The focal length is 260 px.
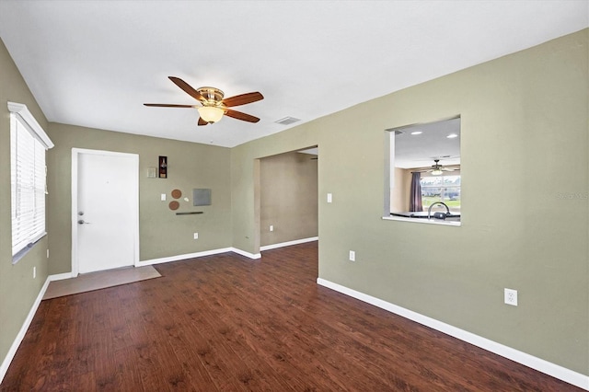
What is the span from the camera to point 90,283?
12.4 ft

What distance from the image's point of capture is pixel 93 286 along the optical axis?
12.0 ft

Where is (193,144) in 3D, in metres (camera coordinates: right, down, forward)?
(-2.07, -1.07, 5.33)

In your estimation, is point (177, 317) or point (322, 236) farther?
point (322, 236)

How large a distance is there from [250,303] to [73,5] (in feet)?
9.83

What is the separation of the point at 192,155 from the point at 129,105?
7.02 feet

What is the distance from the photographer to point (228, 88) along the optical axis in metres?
2.71

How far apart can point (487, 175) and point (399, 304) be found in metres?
1.55

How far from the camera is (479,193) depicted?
2.25 m

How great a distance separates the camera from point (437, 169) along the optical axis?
898 cm

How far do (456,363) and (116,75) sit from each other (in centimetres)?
381

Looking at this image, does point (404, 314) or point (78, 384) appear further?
point (404, 314)

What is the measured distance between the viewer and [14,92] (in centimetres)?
222

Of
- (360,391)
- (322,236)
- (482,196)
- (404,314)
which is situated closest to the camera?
(360,391)

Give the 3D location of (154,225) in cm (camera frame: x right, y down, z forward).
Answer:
(-263, 56, 486)

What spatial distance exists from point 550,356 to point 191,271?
172 inches

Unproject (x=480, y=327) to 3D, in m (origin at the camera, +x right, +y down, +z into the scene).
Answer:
(1.60, 1.12, 2.22)

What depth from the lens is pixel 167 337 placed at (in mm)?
2379

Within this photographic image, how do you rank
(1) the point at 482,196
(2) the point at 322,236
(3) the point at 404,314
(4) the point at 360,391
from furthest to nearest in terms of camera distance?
(2) the point at 322,236 → (3) the point at 404,314 → (1) the point at 482,196 → (4) the point at 360,391

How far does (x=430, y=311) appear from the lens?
100 inches

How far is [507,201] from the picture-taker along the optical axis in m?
2.09

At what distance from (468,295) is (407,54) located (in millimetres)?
2130

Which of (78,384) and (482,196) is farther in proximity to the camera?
(482,196)
